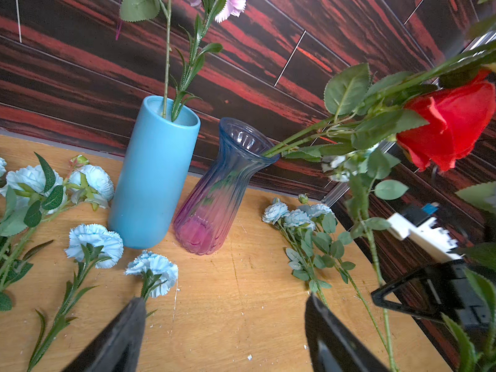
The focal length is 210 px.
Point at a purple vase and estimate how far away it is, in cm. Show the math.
Position in the image: (203, 220)
Endpoints: (196, 253), (254, 128)
Span in the image = √((254 - 196)² + (253 - 128)²) = 138 px
Real span ≈ 22.6 cm
Distance = focal length · real span / span in the image = 210 · 22.6 / 138 = 34.4 cm
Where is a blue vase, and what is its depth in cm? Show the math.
Position in the image: (158, 157)
Endpoints: (123, 165), (184, 183)
Span in the image = √((184 - 123)² + (183 - 165)²) = 64 px
Real span ≈ 8.2 cm
Distance = focal length · real span / span in the image = 210 · 8.2 / 64 = 26.9 cm
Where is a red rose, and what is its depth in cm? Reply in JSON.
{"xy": [458, 111], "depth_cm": 15.4}
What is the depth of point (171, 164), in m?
0.260
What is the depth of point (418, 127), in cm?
16.9
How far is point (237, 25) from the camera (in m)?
0.378
